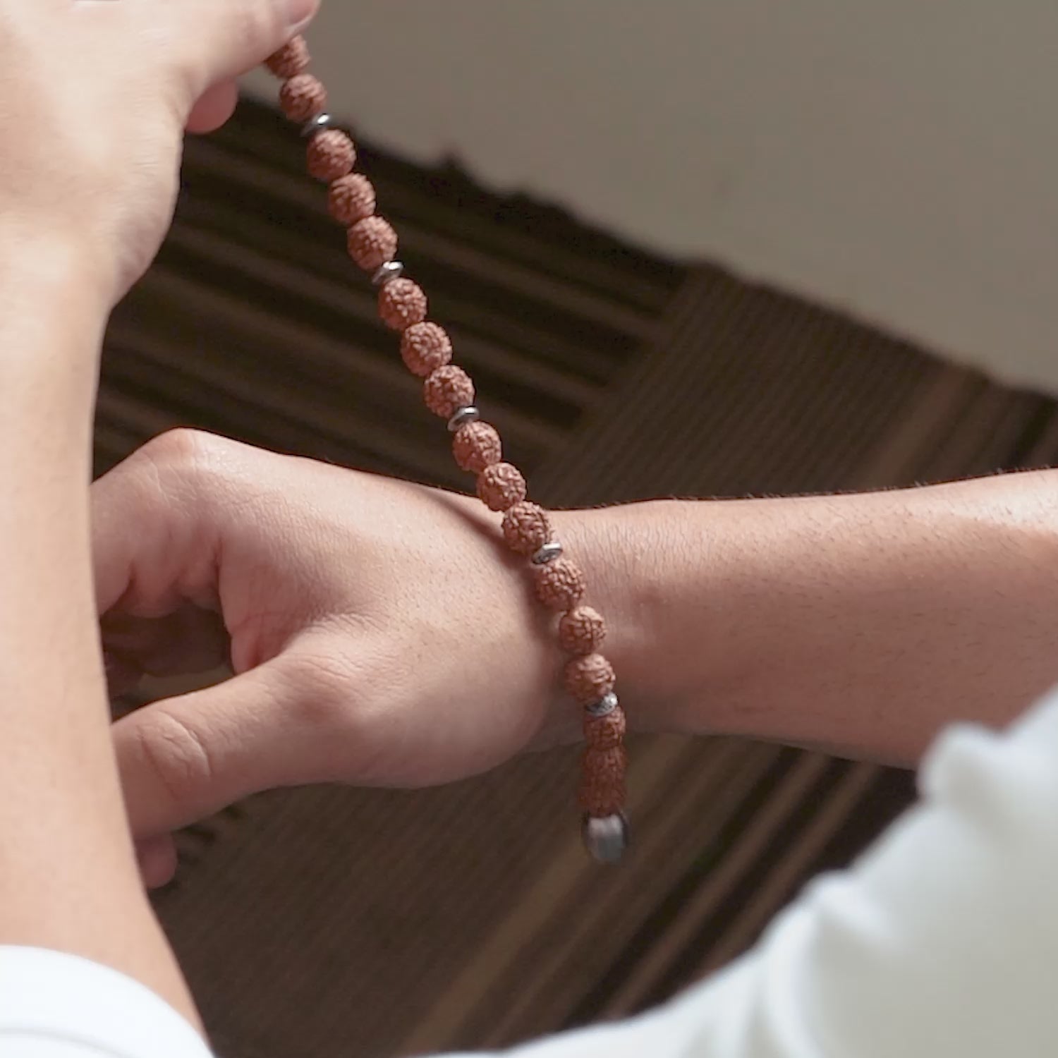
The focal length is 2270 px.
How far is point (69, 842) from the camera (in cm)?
36.4
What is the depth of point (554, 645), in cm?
50.3
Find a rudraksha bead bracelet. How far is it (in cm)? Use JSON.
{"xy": [471, 450], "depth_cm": 51.7}
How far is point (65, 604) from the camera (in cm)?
38.9
